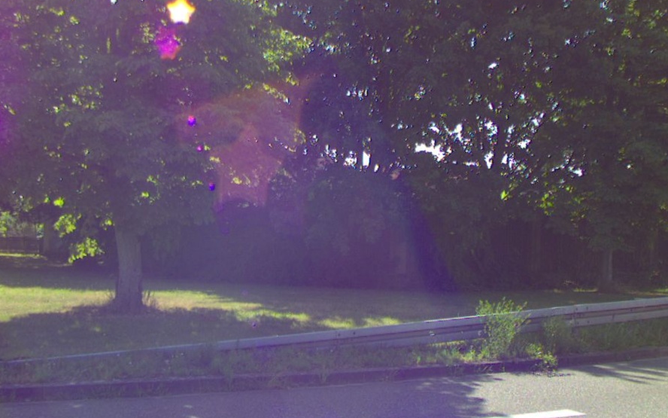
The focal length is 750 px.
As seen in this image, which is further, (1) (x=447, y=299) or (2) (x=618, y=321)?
(1) (x=447, y=299)

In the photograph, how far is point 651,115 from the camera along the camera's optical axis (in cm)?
2273

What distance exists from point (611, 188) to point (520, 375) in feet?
40.2

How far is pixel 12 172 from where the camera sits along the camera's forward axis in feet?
36.8

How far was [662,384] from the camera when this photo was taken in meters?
8.99

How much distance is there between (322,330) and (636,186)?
12.7 m

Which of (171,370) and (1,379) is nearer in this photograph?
(1,379)

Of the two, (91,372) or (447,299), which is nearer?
(91,372)

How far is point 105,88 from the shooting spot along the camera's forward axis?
13.4 m

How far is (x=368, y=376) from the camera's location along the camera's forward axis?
8.86m

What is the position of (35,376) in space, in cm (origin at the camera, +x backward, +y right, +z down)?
(-746, -314, 170)

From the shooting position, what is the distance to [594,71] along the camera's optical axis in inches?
790

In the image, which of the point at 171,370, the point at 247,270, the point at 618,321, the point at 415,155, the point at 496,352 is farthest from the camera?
the point at 247,270

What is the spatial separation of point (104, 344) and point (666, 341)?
8410 millimetres

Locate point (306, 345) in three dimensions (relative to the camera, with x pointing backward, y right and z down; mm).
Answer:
(-9491, -366, 1676)

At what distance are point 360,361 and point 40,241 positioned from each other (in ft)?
127

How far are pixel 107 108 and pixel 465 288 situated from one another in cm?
1362

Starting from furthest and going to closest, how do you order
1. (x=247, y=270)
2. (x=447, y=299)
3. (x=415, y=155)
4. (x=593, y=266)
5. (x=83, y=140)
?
(x=593, y=266), (x=247, y=270), (x=415, y=155), (x=447, y=299), (x=83, y=140)

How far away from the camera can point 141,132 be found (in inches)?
416

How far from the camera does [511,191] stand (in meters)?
22.3

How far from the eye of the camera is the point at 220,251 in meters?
24.1

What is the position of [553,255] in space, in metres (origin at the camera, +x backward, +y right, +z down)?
(-27.15, 7.48, 1.58)

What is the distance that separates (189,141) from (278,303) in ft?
15.3
